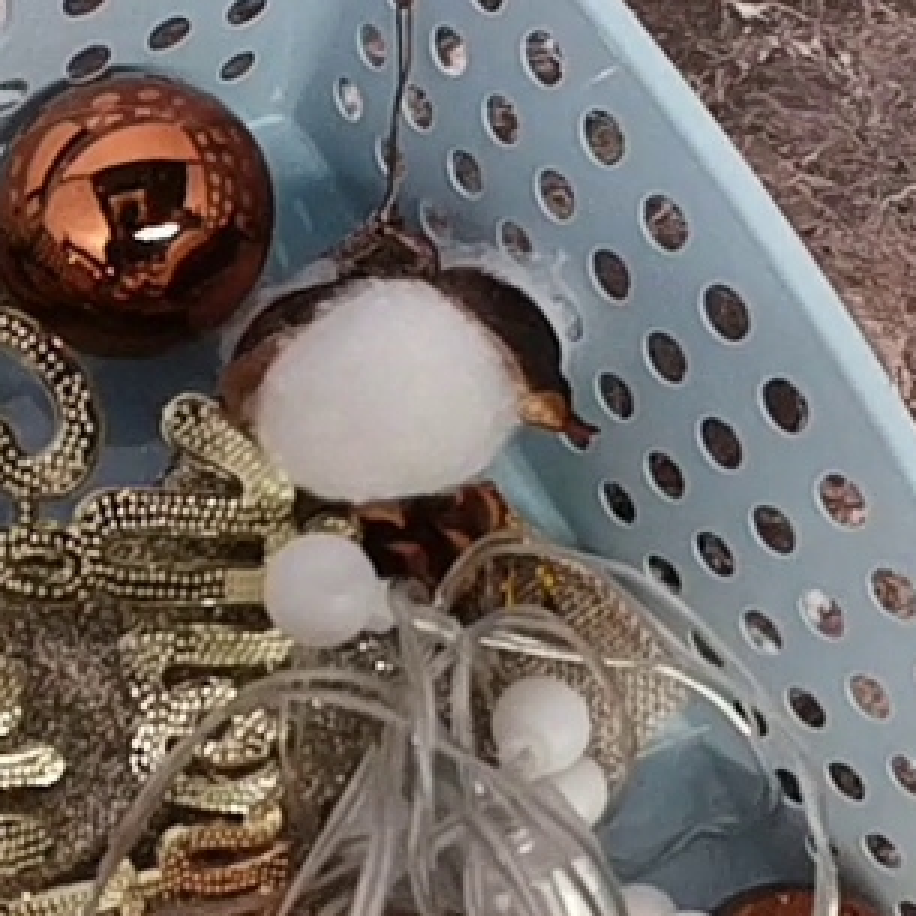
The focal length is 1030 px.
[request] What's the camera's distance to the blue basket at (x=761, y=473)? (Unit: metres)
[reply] 0.141 m
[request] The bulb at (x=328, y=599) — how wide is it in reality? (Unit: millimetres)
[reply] 17 mm
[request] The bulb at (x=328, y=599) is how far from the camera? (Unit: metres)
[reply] 0.141 m
